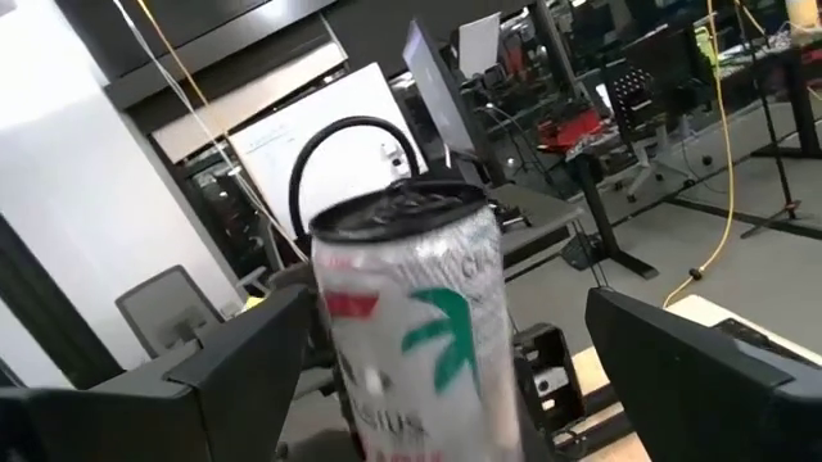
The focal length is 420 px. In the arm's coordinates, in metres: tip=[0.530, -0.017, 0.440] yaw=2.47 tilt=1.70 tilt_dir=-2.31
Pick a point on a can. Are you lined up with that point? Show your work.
Can: at (411, 320)
Going straight down, the gripper lands at: (459, 301)
Offset right in the picture ≈ -0.014 m
Offset up in the picture ≈ 0.003 m
Picture right, in the arm's axes = (cos(yaw), sin(yaw)) = (cos(2.47), sin(2.47)) = (-0.783, 0.622)
Picture up, in the arm's axes = (-sin(yaw), cos(yaw)) = (-0.622, -0.783)
Move = offset right · picture right + offset up · picture up = -0.014 · (-0.783, 0.622) + 0.003 · (-0.622, -0.783) = (0.009, -0.011) m
Goal = tip + move = (0.530, -0.017) + (0.009, -0.011) = (0.539, -0.028) m
Length of the move = √(0.009² + (-0.011)²) = 0.014 m
Lined up (within 0.02 m)? 0.014 < 0.02, so yes
